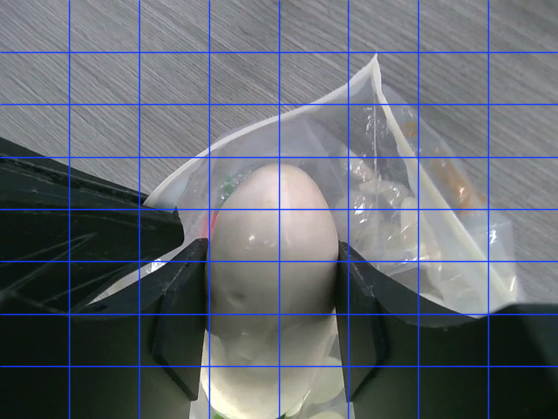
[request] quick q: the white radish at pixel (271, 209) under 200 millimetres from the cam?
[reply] Yes
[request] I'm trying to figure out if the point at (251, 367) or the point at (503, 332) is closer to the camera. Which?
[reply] The point at (503, 332)
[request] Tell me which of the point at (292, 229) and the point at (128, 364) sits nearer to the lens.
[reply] The point at (128, 364)
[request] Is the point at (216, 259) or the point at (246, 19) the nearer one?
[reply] The point at (216, 259)
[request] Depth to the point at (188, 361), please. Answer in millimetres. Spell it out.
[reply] One hundred four millimetres
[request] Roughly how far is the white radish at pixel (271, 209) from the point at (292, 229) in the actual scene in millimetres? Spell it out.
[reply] Nine millimetres
